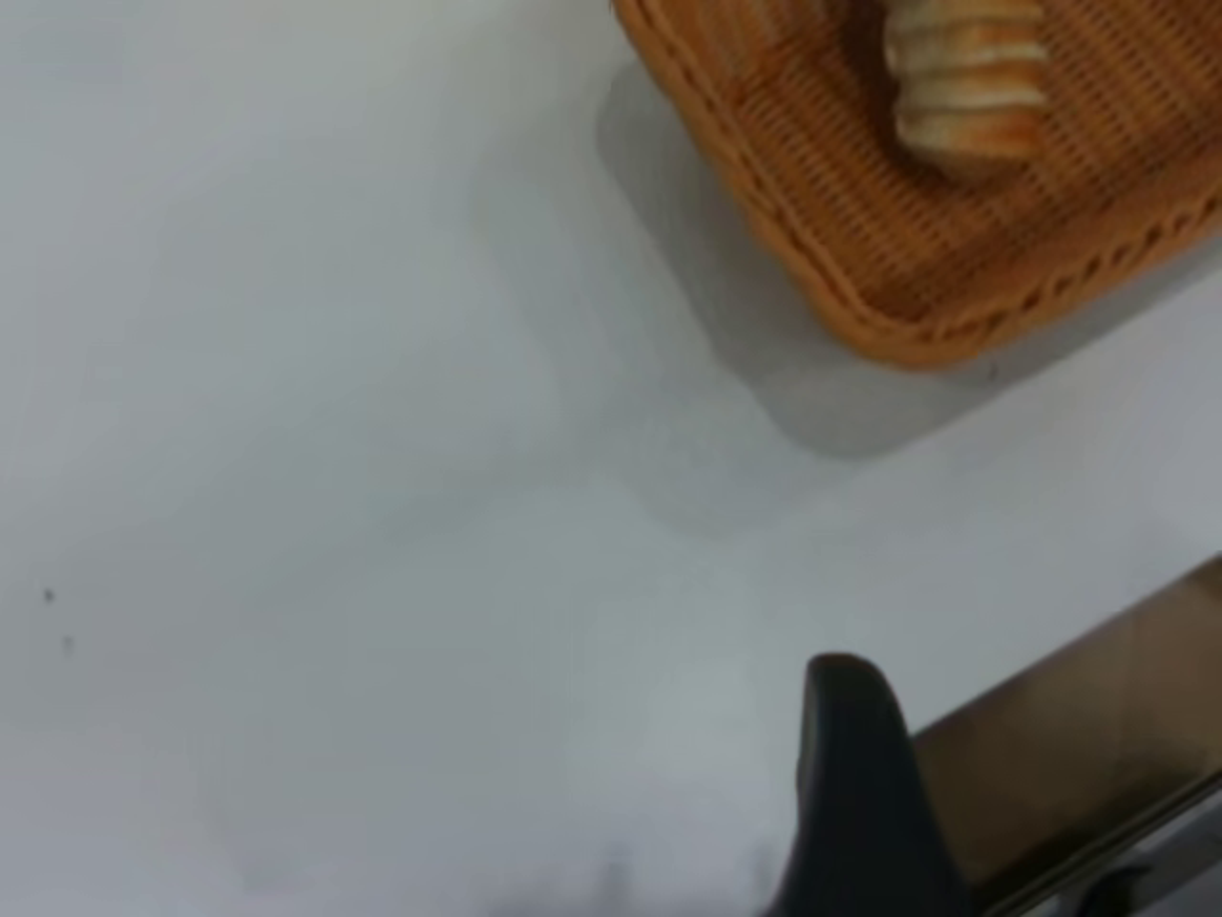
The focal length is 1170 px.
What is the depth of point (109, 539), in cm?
44.3
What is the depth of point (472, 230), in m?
0.484
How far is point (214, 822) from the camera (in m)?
0.411
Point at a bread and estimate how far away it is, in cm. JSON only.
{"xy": [965, 58], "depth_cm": 42.9}
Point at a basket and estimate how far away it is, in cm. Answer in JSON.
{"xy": [927, 272], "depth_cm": 46.5}
